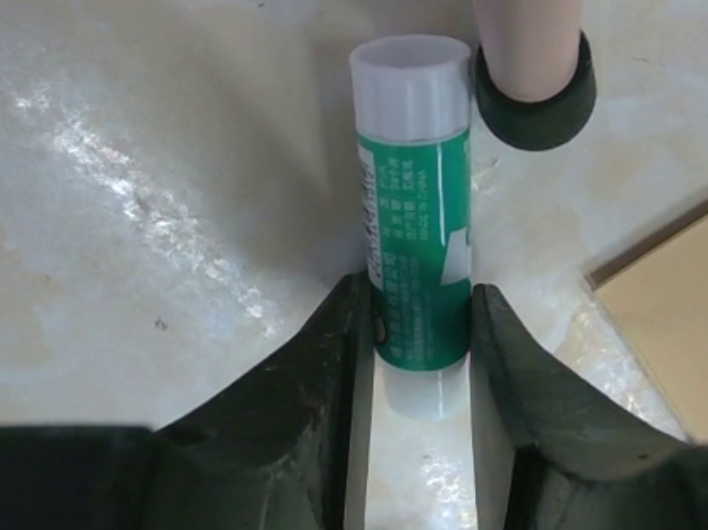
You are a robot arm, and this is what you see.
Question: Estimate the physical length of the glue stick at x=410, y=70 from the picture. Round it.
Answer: 0.06 metres.

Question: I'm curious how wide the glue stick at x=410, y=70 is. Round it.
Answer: 0.02 metres.

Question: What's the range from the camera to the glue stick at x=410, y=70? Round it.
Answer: 0.11 metres.

